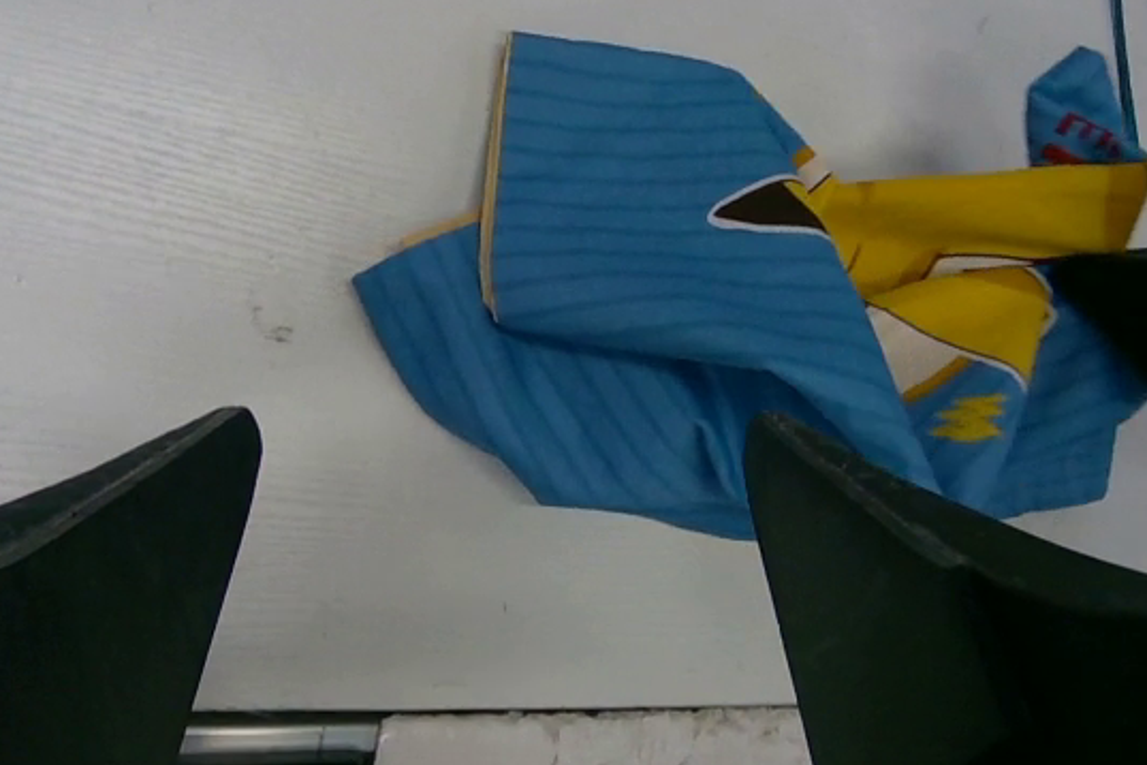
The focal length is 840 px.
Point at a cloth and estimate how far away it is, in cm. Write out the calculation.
Position in the image: (665, 274)
Edges: (355, 278), (1053, 297)
Size in pixels = √((1053 − 355)² + (297 − 278)²) = 698 px
True size ≈ 28.0 cm
Depth = focal length × true size ÷ size in pixels = 840 × 28.0 ÷ 698 = 33.7 cm
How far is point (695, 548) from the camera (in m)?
0.37
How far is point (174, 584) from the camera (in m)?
0.12
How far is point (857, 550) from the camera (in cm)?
9.7
